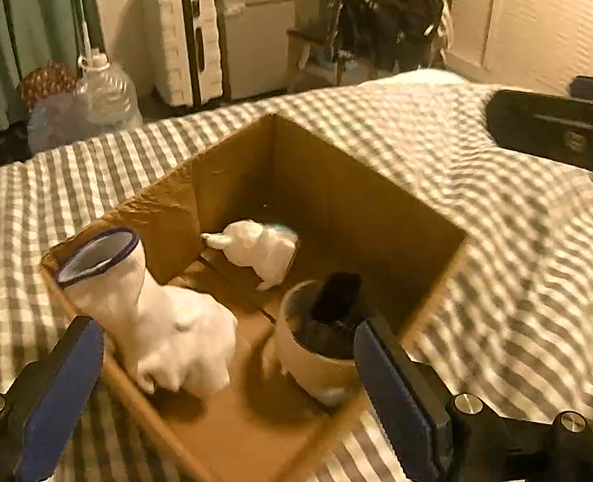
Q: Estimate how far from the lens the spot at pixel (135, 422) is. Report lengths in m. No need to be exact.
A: Estimated at 0.24 metres.
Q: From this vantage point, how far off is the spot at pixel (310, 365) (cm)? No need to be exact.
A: Roughly 26 centimetres.
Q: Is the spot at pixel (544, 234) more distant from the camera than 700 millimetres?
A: no
